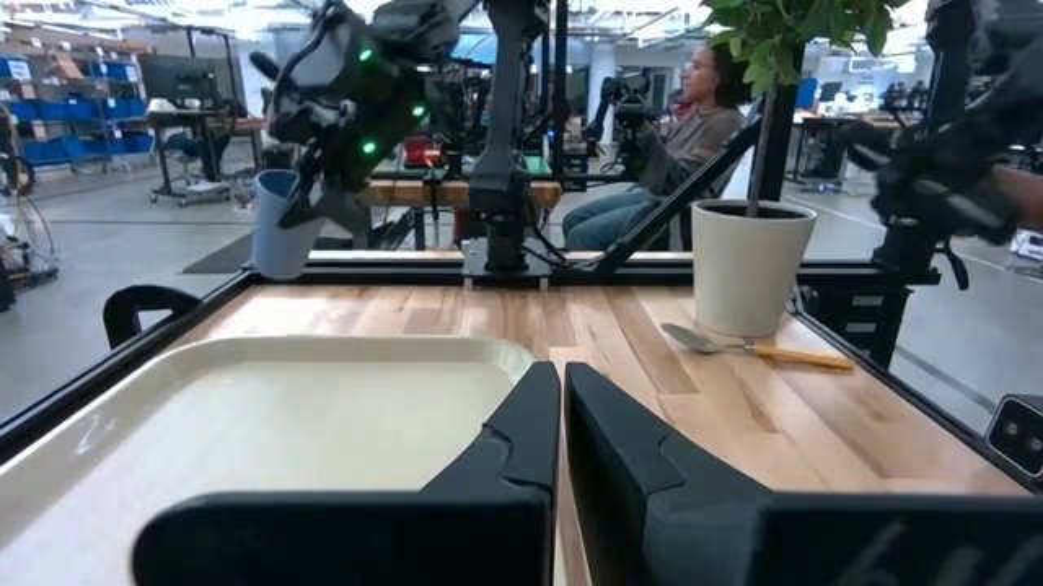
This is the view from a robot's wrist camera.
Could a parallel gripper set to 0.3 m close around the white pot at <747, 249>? Yes
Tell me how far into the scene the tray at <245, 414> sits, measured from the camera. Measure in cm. ~44.5 cm
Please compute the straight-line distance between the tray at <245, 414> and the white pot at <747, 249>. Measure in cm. ~51.4 cm
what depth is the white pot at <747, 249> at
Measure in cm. ~56.6 cm
